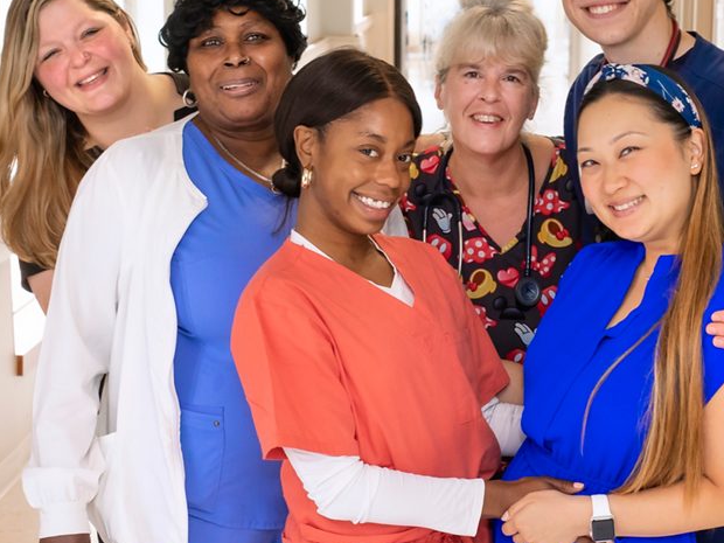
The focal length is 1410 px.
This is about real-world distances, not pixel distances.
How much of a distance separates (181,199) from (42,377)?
0.37 meters

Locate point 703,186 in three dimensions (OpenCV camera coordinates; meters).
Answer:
(0.47, -0.12, 1.91)

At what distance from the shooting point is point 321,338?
1884 mm

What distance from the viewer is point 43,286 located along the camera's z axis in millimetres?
2567

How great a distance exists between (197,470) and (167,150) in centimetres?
50

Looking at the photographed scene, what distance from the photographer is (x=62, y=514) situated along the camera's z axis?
2214 millimetres

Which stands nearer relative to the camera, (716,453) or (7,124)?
(716,453)

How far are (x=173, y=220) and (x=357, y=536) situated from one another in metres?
0.57

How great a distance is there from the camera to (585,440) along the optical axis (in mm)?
1949

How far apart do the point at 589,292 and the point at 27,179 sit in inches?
42.1

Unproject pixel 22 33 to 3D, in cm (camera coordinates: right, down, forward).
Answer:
(-59, -42, 252)

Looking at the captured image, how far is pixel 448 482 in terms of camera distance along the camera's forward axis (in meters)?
1.91

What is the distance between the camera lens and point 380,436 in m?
1.93

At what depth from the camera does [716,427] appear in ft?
6.09

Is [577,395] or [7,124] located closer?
[577,395]

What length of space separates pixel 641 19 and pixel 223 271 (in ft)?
2.58

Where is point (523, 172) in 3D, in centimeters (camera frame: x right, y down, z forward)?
(27, -17, 236)

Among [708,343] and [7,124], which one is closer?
[708,343]

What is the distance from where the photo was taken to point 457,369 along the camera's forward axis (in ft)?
6.57

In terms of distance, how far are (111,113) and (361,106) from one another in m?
0.79

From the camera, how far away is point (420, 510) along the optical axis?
6.18 ft
